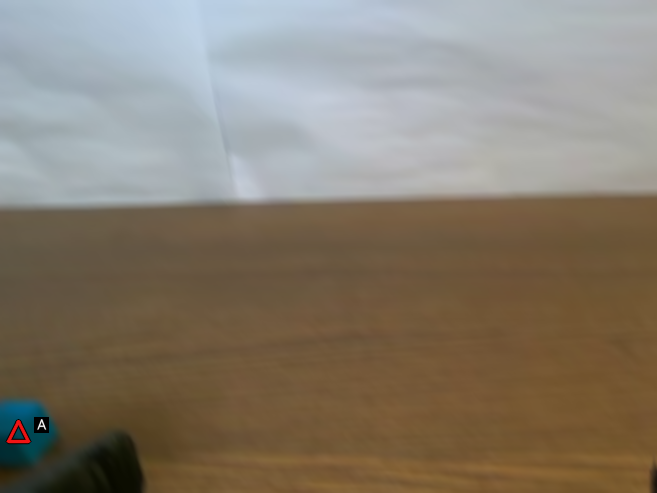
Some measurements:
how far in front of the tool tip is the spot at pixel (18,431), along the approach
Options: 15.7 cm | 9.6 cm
15.7 cm
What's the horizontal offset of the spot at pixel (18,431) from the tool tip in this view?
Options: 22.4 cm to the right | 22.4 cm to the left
22.4 cm to the left
